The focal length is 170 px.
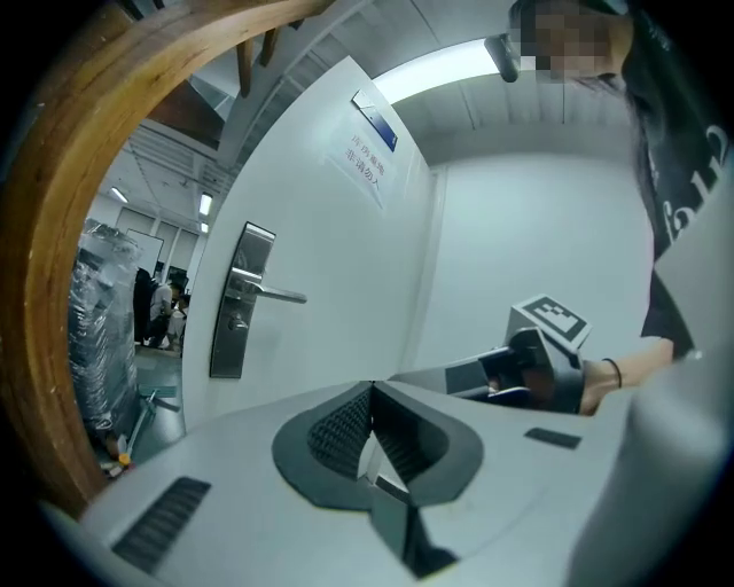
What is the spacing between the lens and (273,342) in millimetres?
386

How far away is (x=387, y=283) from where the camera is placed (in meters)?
0.715

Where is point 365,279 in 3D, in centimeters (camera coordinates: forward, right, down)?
(61.1, -1.3, -5.3)

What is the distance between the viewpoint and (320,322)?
0.488 metres

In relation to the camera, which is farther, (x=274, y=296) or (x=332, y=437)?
(x=274, y=296)

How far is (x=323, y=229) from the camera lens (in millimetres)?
459

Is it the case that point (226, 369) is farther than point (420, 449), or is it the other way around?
point (226, 369)

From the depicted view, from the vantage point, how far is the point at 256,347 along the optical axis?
0.353m

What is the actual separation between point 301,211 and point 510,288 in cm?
92.1

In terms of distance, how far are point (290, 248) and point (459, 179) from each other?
1142 millimetres

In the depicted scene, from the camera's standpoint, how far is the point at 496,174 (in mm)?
803

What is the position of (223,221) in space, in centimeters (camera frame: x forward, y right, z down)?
(27.0, -29.1, -14.4)

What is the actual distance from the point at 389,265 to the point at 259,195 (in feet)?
1.718

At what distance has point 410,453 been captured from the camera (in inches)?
2.66

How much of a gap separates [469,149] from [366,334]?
143.1 centimetres

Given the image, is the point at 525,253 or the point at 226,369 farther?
the point at 525,253

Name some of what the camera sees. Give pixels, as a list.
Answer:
- ceiling strip light (443, 63)

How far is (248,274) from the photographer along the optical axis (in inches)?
12.62
